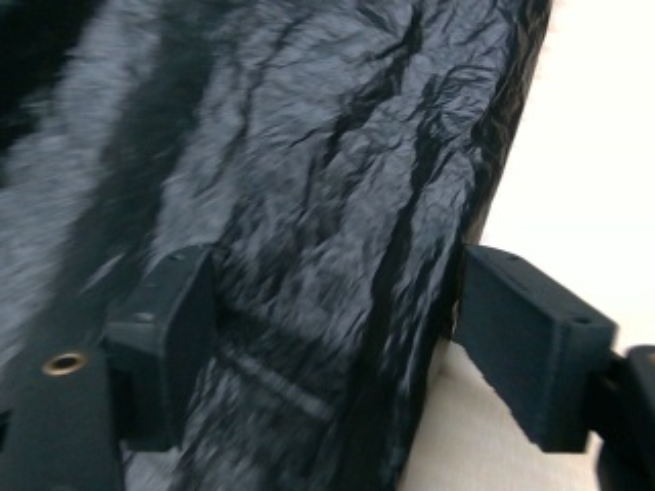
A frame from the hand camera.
<question>between the spot at [41, 113] and the spot at [293, 424] which is further from camera
Tell me briefly.</question>
<answer>It would be the spot at [41, 113].</answer>
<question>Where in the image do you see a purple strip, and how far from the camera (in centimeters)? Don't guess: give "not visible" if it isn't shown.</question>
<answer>not visible</answer>
<question>Judging from the image, how far is the spot at [391, 393] from the spot at [613, 395]? I need it in centimeters. Roughly is fine. Tell me briefly.</question>
<answer>It's about 4 centimetres.</answer>
